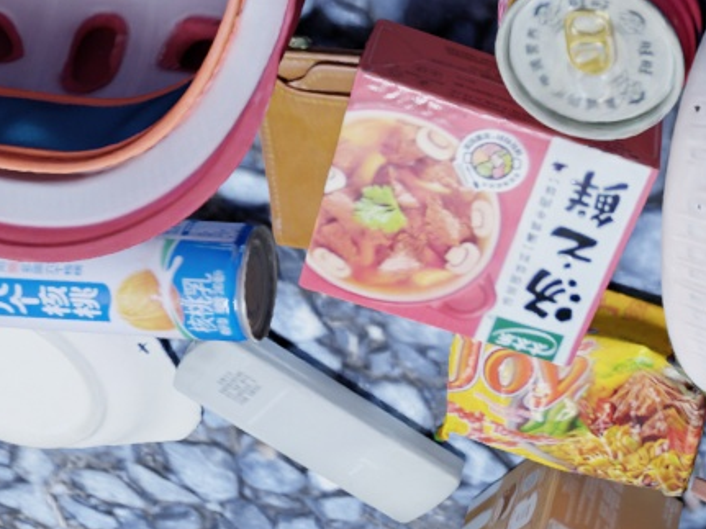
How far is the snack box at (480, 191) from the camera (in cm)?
57.8
